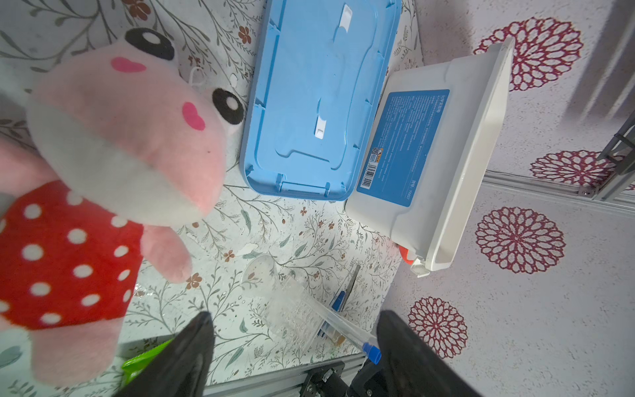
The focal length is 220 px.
Q1. If this scene were split into depth-ordered layers for compositing, would the layer for the blue lid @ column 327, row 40 sit below the layer for the pink plush?
A1. Yes

Q2. When the pink plush and the blue lid are slid together sideways, which edge of the blue lid makes contact, right or left?
A2. Left

Q3. Which edge of the image, right or left, should be trimmed inward to remove the pink plush while keeping the blue lid?
A3. Left

Q4. With +z pointing forward from the camera, does the pink plush have the lesser z coordinate compared with the blue lid?
A4. Yes

